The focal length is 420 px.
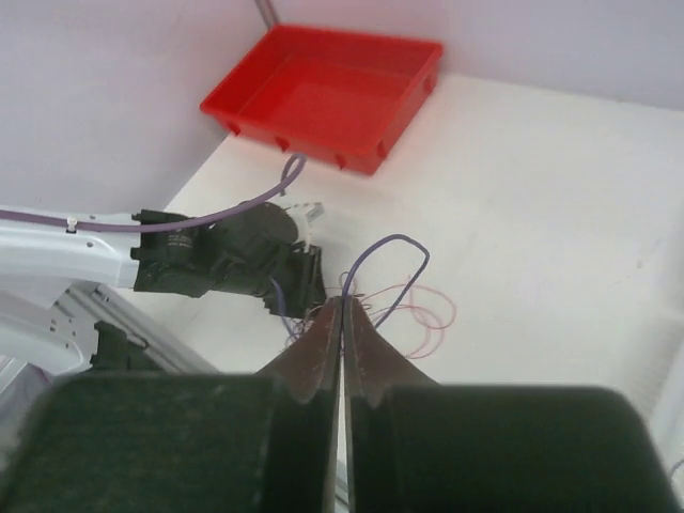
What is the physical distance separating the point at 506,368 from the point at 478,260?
0.537 ft

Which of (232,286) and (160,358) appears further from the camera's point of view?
(160,358)

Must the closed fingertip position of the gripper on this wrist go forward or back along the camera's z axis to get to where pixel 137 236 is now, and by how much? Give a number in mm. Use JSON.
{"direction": "forward", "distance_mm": 255}

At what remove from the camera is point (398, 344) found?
58.5cm

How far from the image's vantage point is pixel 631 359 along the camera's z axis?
19.78 inches

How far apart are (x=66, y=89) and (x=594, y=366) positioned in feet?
3.008

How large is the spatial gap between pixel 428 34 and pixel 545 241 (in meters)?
0.466

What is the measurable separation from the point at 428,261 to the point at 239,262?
307 millimetres

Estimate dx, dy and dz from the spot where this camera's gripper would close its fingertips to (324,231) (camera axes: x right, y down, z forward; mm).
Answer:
(-33, -59, 572)

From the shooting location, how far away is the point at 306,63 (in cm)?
99.9

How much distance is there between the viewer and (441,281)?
61.8 cm

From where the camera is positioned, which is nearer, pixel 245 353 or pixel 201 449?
pixel 201 449

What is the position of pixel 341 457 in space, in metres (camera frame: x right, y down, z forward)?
(-0.001, 0.042, 0.086)

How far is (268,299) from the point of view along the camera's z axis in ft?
1.830

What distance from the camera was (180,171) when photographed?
0.964m

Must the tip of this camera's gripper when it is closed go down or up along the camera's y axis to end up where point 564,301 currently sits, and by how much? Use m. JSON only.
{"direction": "down", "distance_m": 0.045}

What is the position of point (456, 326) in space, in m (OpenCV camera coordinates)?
(0.155, 0.099, 0.578)

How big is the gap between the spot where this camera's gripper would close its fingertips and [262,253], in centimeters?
32.6

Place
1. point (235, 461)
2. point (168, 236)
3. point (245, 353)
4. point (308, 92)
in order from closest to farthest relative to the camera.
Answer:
point (235, 461), point (168, 236), point (245, 353), point (308, 92)

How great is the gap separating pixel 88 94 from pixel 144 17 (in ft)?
0.596

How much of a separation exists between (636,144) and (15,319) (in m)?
0.870

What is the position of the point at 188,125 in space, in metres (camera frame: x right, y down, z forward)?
(-0.351, -0.291, 0.940)

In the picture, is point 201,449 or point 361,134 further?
point 361,134

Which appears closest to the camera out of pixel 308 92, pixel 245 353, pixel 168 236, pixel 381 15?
pixel 168 236

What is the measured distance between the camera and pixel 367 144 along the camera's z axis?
0.697 m

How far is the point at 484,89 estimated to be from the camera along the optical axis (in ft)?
2.617

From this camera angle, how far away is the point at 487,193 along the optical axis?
67.6 cm
